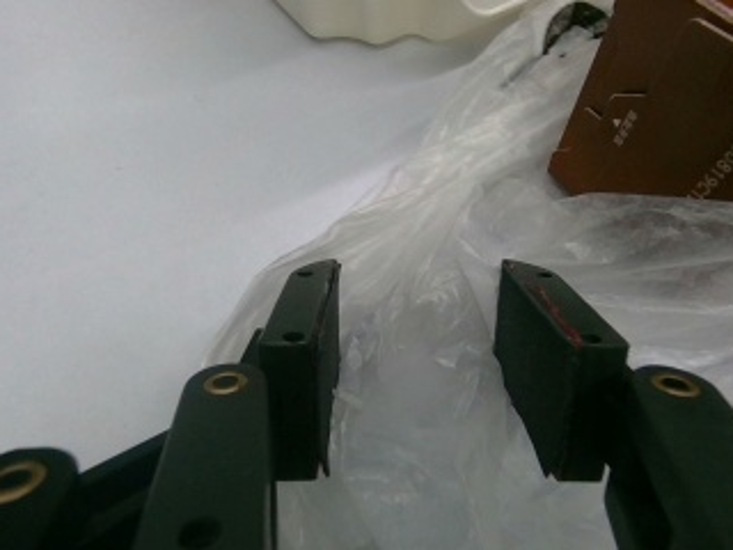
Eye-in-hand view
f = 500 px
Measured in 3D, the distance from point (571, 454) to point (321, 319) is 4.0 centimetres.
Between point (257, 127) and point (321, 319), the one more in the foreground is point (321, 319).
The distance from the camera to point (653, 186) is 9.3 centimetres.
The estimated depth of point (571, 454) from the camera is 6.8 centimetres.
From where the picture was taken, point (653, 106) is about 9.5 centimetres away.
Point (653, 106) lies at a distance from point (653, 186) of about 1.6 centimetres.
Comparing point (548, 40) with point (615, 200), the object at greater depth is point (548, 40).
